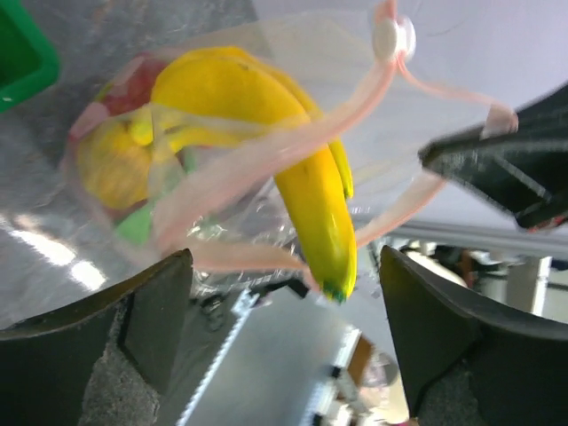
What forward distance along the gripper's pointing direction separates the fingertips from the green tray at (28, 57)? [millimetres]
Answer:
158
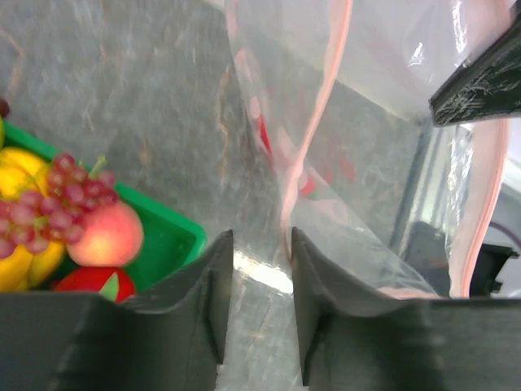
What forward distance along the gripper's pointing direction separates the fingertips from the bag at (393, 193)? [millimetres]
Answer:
246
